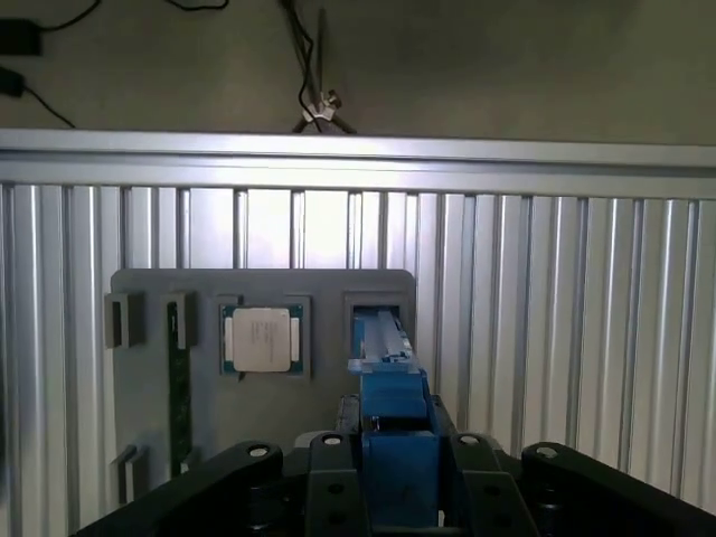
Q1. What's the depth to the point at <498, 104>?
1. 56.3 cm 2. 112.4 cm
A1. 2.

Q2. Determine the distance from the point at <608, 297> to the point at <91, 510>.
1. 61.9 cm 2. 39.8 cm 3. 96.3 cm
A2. 2.

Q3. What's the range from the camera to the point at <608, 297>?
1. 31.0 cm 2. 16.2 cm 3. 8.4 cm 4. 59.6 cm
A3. 1.

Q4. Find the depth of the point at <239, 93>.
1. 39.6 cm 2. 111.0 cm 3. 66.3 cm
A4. 2.

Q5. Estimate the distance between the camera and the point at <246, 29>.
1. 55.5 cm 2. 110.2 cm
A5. 2.

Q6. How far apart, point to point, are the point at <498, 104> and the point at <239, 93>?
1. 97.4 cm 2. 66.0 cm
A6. 2.

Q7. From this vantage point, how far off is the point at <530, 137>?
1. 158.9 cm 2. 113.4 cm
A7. 2.

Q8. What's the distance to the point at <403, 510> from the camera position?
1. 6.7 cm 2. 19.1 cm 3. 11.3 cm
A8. 3.

